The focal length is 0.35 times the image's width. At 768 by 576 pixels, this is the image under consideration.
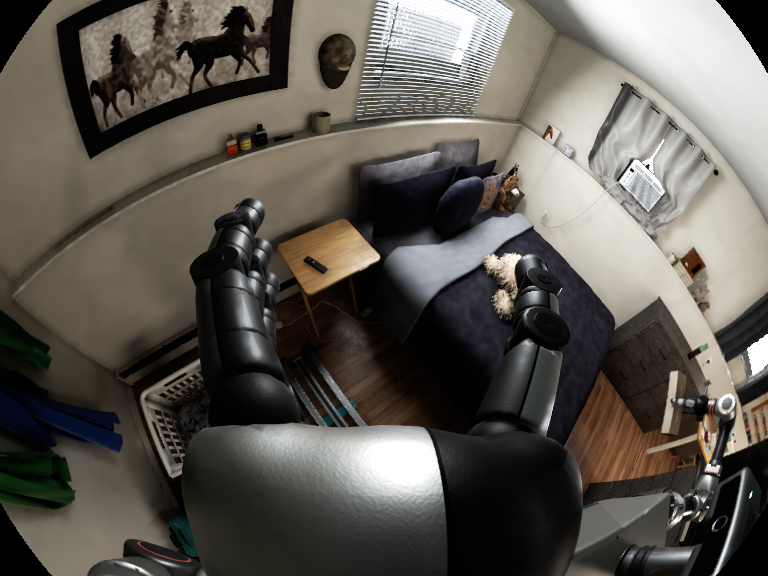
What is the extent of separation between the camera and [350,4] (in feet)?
2.15

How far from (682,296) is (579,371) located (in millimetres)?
1742

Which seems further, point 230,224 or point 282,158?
point 282,158

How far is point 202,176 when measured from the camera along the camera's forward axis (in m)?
0.86

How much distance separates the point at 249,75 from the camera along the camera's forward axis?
0.71 meters

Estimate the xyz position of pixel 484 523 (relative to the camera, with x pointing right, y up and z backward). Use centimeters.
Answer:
(1.2, -2.9, -2.2)

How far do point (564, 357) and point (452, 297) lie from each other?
0.81 m

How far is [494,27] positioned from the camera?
106.6 cm

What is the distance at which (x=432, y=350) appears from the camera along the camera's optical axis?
1.45 meters

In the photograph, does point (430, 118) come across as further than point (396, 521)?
Yes

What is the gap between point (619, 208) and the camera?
1.71 meters

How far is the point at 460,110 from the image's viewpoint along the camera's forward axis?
5.411 feet

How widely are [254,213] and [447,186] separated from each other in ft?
5.53

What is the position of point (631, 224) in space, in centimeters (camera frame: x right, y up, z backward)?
(232.5, 59.7, -166.6)

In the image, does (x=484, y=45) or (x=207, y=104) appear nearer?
(x=207, y=104)

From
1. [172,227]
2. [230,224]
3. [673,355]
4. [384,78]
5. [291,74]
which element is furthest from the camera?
[673,355]

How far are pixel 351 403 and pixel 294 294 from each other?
2.970 ft

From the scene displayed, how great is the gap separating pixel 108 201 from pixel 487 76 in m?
2.46

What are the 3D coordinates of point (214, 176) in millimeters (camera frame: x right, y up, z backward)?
(-722, 475, -899)

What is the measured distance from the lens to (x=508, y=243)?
1761 mm

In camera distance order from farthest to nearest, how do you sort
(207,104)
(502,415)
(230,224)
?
(207,104) > (230,224) > (502,415)

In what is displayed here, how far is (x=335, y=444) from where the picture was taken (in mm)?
33

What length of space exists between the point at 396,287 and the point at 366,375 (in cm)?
66.5
